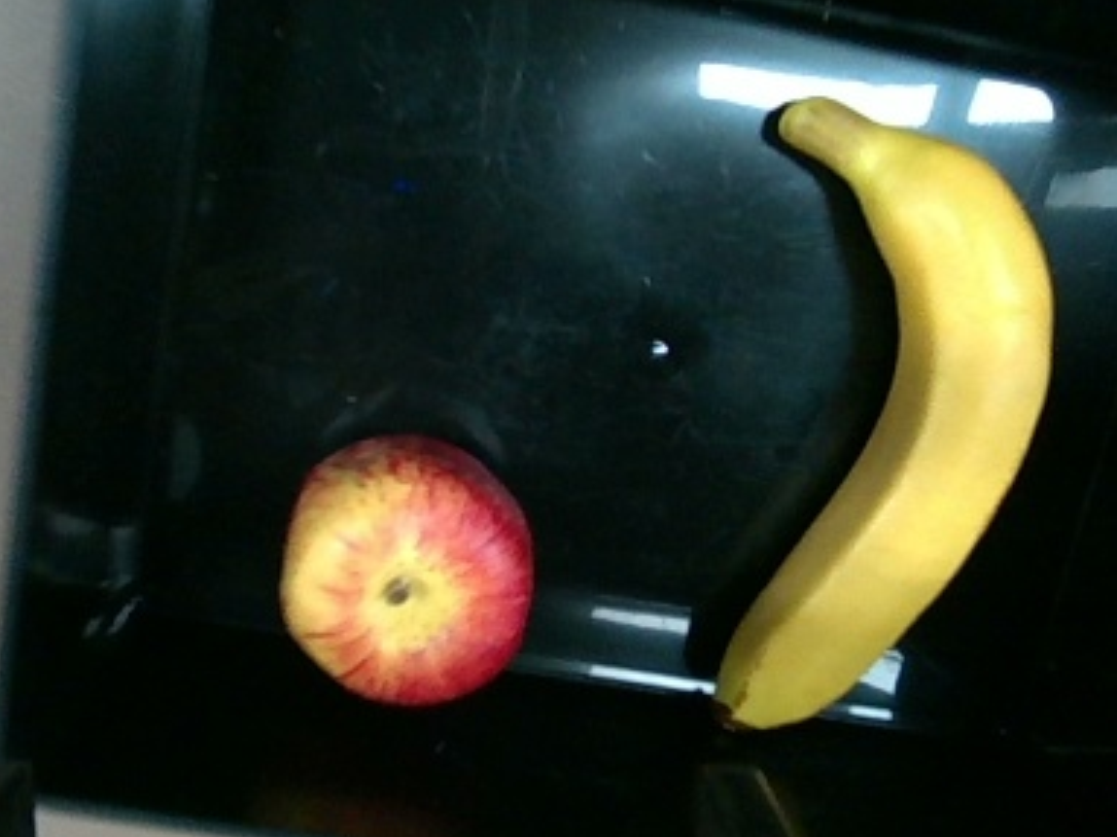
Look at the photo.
> If the image were mistakenly rotated 180 degrees, which side of centre would the long curved yellow banana land on, left or right?
left
> To guide a person at the camera from the apple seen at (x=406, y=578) to the long curved yellow banana, do I say go left or right?
right
